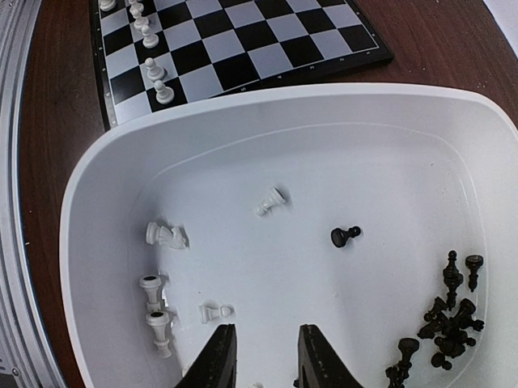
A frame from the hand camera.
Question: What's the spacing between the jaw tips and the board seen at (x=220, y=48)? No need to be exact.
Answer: 23 cm

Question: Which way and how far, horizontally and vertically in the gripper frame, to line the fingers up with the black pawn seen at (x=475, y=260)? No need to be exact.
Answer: right 20 cm / down 5 cm

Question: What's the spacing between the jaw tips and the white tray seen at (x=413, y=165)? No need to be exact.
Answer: 21 cm

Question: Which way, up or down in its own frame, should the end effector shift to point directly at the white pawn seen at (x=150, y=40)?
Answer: up

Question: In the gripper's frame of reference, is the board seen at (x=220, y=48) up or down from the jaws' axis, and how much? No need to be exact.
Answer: up 12 cm

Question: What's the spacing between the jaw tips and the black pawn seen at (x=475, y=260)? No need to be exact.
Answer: 23 cm

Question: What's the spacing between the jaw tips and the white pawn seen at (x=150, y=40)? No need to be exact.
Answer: 26 cm

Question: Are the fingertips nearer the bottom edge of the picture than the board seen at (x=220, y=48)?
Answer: yes

